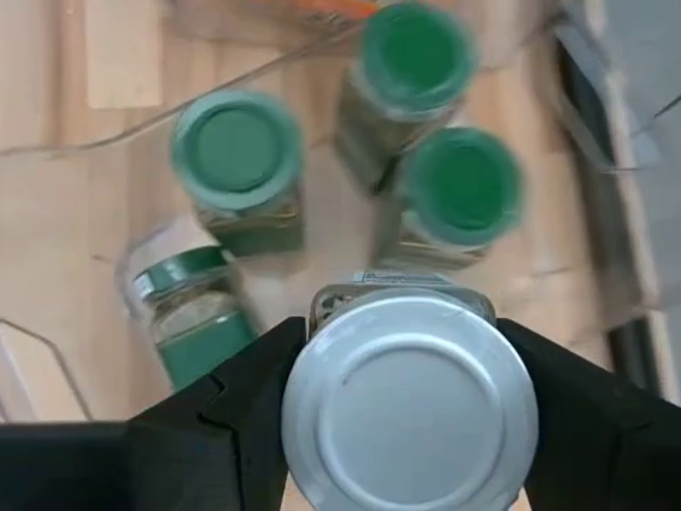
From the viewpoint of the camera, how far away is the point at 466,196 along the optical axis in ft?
0.581

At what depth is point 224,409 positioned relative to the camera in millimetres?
64

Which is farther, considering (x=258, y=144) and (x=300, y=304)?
(x=300, y=304)

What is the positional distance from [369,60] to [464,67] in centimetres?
3.6

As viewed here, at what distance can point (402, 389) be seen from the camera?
0.260 ft

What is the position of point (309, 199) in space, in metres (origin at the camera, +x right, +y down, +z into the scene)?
(-0.019, -0.035, 0.288)

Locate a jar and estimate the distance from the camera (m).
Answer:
(410, 408), 0.079 m

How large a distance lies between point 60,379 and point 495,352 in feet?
0.870

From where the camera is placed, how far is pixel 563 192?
1.002ft

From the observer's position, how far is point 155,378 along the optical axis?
0.872ft

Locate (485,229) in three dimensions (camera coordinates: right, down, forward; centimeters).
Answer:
(5.6, -1.0, 17.5)

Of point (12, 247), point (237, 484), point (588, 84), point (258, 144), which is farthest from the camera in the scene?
point (588, 84)

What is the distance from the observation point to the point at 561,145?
1.020 feet

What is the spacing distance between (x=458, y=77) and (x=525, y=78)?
0.179 m

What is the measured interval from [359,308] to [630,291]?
0.967ft

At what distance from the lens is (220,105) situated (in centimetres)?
16.8

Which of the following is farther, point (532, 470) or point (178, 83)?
point (178, 83)

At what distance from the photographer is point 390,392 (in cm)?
7.9
